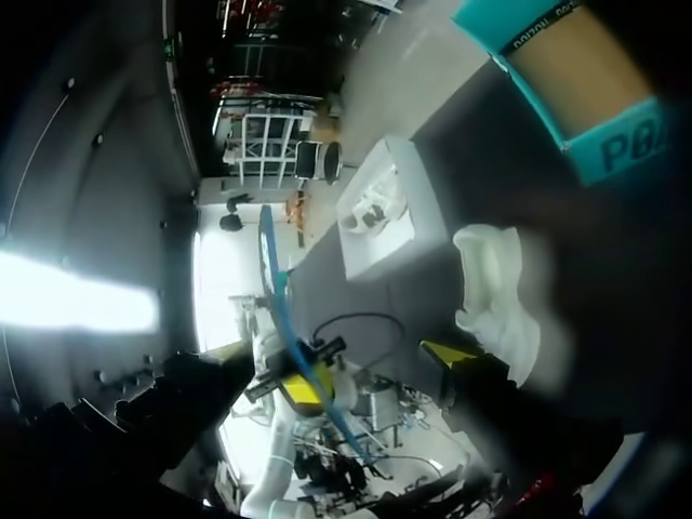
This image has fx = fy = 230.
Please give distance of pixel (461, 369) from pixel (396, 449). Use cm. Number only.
285
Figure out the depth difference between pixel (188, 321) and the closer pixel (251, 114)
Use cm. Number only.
135
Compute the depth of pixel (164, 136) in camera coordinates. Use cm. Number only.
256
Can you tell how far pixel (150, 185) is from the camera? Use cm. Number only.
287
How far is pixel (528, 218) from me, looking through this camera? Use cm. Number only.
28
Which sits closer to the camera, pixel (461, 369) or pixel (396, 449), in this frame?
pixel (461, 369)
